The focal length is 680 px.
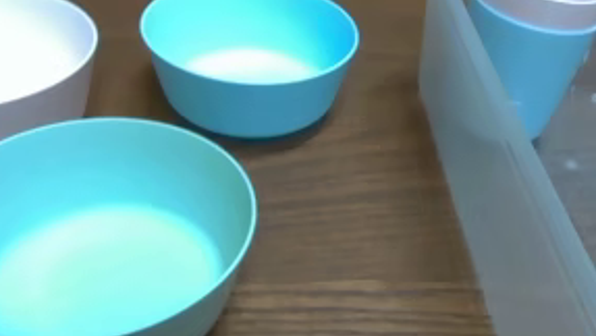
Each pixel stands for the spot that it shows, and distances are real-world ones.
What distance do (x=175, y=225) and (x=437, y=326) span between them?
12.7 cm

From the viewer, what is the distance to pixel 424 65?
1.346ft

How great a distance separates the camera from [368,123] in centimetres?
40.7

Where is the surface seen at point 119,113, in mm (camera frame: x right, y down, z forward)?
(-97, -31, 400)

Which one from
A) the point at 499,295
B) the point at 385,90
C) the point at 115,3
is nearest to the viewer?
the point at 499,295

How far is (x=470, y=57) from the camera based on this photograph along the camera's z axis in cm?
28.7

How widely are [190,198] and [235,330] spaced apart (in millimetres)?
66

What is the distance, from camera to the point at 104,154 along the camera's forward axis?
32.0 centimetres

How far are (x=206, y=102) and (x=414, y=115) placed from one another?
12.9 cm

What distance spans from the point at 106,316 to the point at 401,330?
121mm

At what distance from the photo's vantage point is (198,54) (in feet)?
1.424

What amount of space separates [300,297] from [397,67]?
213 millimetres

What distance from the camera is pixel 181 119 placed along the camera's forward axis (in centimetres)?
39.8

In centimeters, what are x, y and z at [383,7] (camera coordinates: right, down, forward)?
(6.8, -12.7, 53.0)

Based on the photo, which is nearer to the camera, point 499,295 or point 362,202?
point 499,295

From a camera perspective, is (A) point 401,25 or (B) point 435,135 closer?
(B) point 435,135

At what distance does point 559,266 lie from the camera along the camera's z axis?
0.662 ft

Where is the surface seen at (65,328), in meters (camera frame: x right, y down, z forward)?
(-0.089, 0.063, 0.285)

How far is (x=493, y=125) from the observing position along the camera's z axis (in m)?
0.261

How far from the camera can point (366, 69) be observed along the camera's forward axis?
454 millimetres

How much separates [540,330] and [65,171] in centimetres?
21.3

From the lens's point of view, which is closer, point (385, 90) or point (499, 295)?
point (499, 295)

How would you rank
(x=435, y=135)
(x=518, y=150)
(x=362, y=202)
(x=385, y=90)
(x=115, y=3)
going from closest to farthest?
1. (x=518, y=150)
2. (x=362, y=202)
3. (x=435, y=135)
4. (x=385, y=90)
5. (x=115, y=3)
